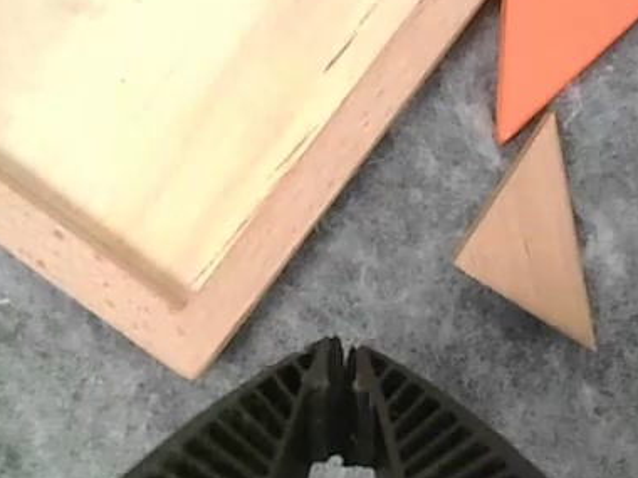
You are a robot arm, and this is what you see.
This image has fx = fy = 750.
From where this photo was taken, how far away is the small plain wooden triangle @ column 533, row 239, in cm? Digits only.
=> 14.5
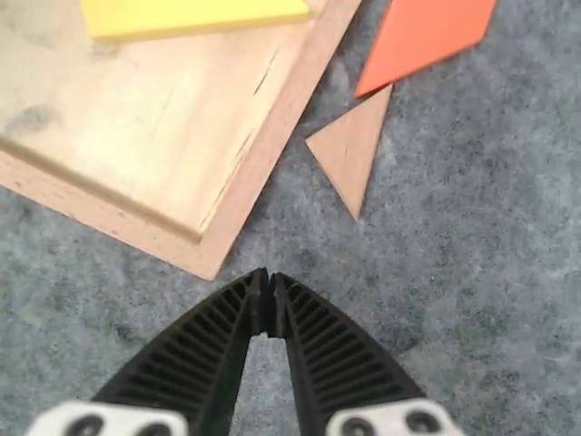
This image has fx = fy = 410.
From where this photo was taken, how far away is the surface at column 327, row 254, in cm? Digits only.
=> 15.4
